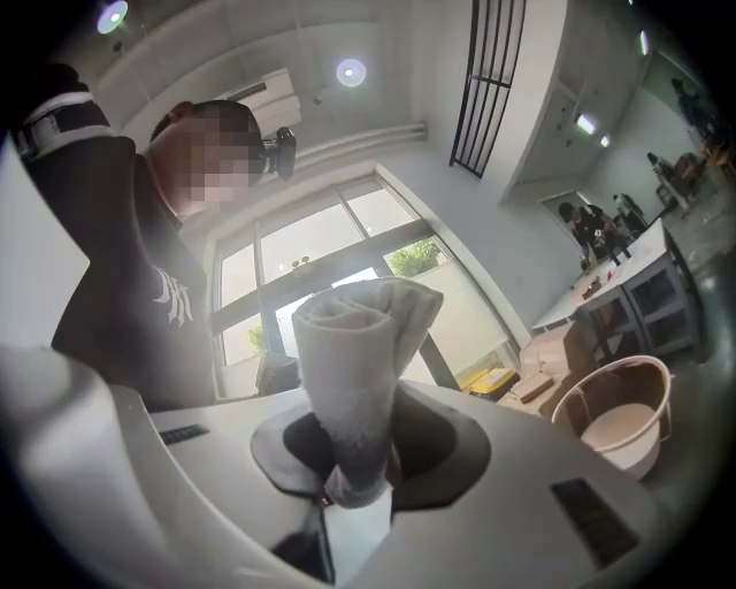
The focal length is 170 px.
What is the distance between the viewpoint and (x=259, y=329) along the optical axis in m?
2.094

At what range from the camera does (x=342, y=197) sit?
3042 millimetres

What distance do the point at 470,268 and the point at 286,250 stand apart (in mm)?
2759

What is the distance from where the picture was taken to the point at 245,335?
2085mm

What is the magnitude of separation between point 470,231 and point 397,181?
1598mm

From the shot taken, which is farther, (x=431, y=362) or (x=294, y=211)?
(x=294, y=211)

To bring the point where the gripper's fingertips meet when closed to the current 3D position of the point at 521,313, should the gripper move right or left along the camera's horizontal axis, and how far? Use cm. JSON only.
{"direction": "right", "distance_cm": 169.5}

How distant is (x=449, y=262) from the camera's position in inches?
90.54

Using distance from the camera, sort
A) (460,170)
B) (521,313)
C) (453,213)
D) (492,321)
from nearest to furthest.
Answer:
(521,313), (492,321), (453,213), (460,170)

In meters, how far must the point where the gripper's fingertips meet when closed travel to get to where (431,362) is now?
1.863

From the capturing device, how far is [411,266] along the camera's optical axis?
2.325m

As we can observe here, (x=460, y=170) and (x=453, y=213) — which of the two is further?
(x=460, y=170)

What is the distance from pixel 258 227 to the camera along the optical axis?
2.940 meters

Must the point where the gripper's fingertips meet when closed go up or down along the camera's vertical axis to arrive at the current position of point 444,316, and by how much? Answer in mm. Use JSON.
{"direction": "down", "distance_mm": 236}

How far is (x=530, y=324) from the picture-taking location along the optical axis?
152.2cm

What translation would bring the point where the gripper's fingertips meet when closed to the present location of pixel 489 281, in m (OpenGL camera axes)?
(1.430, 0.194, -1.757)

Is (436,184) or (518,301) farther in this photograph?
(436,184)

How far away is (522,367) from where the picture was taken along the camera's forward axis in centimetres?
114.6

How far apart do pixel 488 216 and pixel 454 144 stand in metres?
1.683

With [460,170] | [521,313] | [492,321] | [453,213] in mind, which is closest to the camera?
[521,313]

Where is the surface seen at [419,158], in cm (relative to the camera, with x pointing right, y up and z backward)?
(97.8, 277.8, -298.1)

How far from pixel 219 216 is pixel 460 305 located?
15.330 feet

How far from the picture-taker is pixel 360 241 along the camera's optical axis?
2.531 metres

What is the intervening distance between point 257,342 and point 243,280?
1.120m

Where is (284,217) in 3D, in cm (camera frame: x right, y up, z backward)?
(-166.9, 143.9, -297.4)

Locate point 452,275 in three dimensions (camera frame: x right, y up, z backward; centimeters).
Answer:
(109.2, 23.5, -221.2)

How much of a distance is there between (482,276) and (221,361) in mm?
3719
